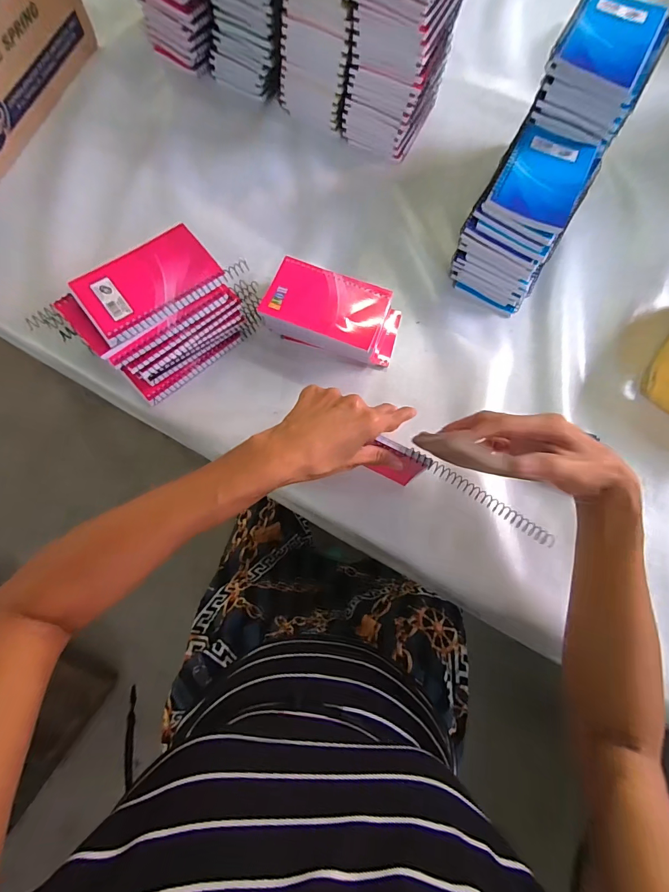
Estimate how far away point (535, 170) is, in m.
0.405
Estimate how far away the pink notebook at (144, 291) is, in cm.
38.9
